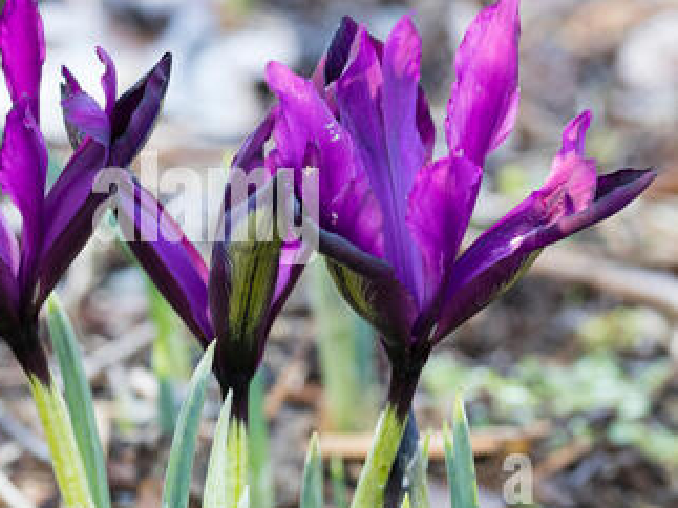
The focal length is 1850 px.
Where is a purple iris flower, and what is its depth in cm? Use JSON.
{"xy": [422, 192], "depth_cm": 31.6}
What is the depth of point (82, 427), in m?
0.376
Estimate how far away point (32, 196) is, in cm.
33.1
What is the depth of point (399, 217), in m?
0.328
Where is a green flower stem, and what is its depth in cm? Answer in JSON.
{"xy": [66, 454], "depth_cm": 34.8}
